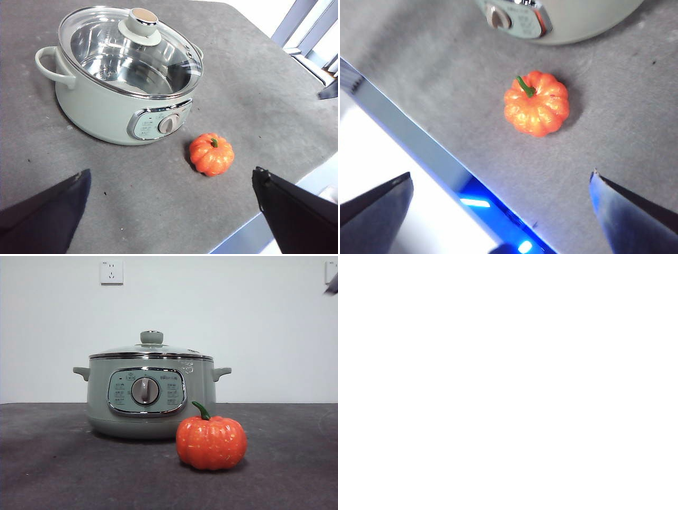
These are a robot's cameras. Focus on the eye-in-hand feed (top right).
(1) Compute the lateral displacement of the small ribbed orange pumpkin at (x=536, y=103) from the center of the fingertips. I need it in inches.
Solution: Right 1.6 in.
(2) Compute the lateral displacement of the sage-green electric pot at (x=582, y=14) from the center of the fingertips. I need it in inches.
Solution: Right 3.5 in.
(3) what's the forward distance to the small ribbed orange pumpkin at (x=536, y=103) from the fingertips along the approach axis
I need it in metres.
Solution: 0.178 m.
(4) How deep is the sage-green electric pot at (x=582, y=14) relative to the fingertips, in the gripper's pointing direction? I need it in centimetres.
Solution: 18.6 cm.
